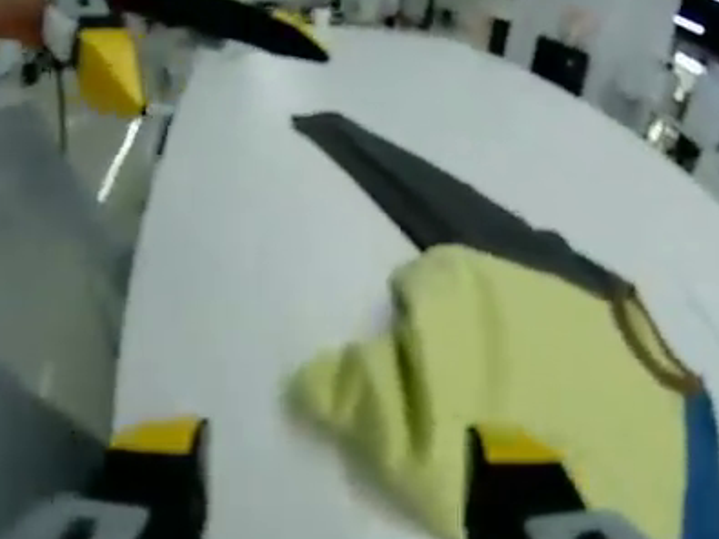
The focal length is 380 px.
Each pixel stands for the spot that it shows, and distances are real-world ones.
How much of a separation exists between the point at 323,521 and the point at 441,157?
1.435 feet

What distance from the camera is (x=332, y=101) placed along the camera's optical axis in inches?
23.44

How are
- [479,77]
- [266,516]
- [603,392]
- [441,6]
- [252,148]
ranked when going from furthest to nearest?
[441,6] > [479,77] > [252,148] > [603,392] > [266,516]

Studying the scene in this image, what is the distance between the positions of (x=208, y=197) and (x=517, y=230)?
31.4 cm

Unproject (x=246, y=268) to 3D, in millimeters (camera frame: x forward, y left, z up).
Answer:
(282, 85, 0)

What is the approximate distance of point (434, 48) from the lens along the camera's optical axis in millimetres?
1263

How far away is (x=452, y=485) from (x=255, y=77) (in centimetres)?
74.3

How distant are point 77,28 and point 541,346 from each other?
1.082 feet

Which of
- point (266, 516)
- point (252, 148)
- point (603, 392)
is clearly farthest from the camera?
point (252, 148)

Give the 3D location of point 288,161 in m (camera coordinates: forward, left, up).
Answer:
(0.415, 0.080, 0.122)

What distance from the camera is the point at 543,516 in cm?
5.9

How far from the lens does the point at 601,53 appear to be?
190.6 centimetres

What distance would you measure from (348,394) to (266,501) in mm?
72

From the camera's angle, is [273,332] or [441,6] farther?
[441,6]

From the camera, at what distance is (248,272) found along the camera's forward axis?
280 millimetres

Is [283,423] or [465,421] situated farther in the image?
[283,423]

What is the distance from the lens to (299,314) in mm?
258

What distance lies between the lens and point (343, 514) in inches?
6.46

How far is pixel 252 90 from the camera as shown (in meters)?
0.60

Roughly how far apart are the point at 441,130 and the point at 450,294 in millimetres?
417

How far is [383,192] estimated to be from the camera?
39.0cm

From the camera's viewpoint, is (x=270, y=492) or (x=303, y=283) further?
(x=303, y=283)

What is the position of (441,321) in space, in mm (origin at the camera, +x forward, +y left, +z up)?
(210, -46, -29)
